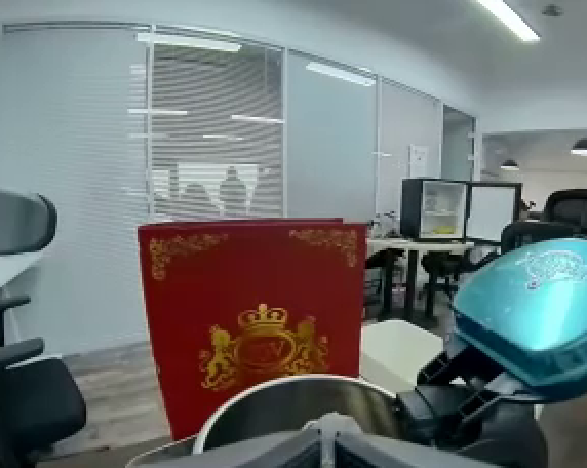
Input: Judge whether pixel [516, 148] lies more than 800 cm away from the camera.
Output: no
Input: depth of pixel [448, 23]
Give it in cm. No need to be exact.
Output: About 332 cm from the camera.
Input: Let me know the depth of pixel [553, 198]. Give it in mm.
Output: Roughly 765 mm.
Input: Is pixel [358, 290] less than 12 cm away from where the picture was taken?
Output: no
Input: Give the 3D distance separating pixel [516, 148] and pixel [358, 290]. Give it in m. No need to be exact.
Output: Best guess: 5.59 m.
